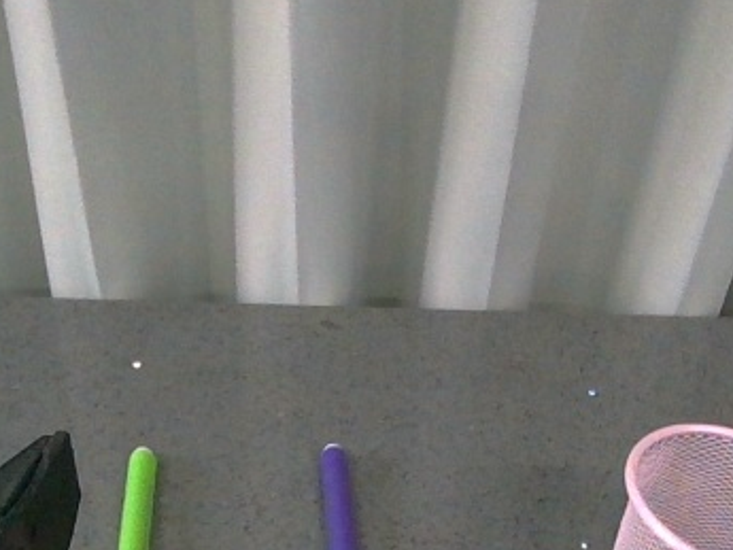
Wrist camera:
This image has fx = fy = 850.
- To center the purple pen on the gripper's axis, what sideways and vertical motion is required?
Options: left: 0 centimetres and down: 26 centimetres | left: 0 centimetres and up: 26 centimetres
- left: 0 centimetres and down: 26 centimetres
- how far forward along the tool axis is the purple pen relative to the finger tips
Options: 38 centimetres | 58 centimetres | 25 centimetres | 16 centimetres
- 25 centimetres
